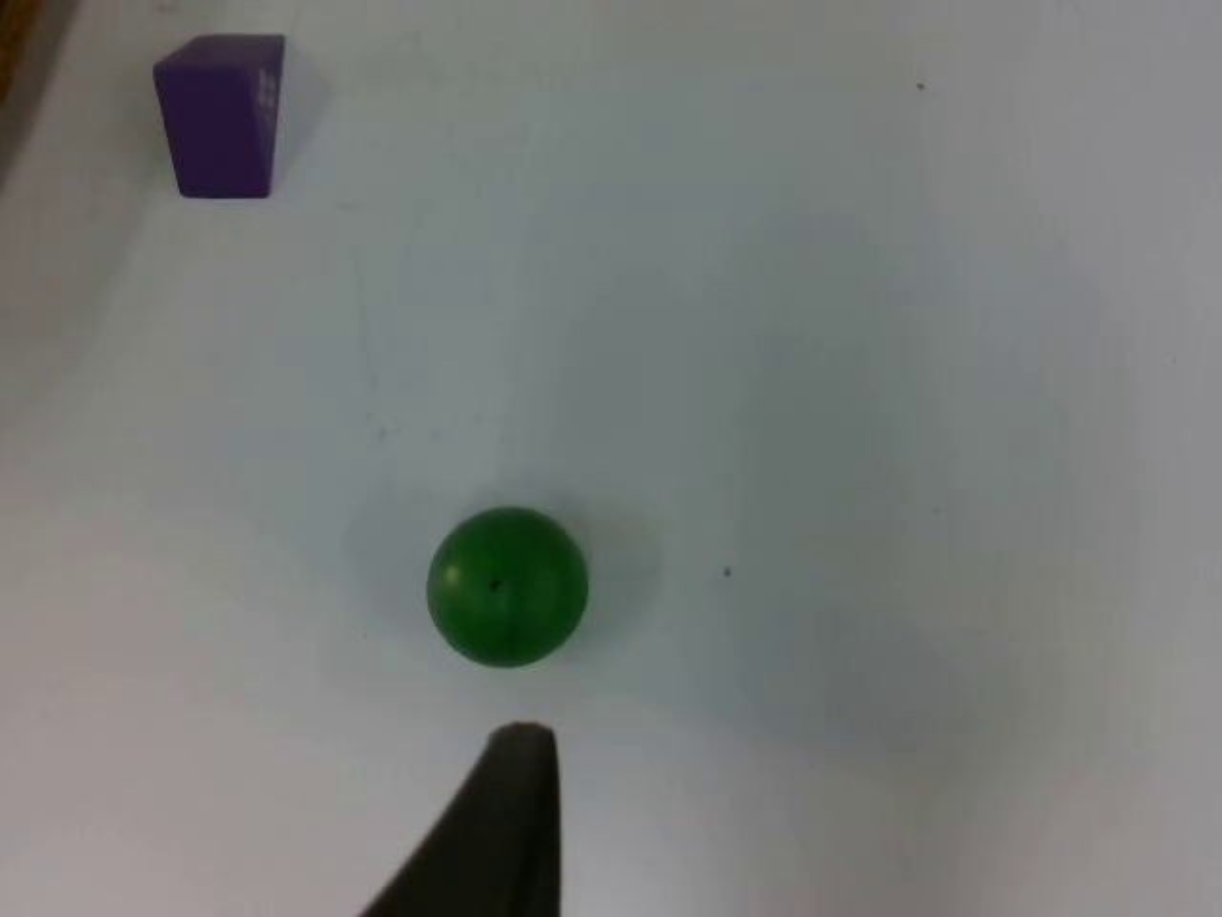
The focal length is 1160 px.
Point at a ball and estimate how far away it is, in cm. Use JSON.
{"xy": [508, 587], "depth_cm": 30.9}
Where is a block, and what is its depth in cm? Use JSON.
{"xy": [222, 111], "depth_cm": 36.1}
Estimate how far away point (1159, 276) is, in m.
0.36
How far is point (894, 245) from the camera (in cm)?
36.6
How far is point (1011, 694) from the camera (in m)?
0.33
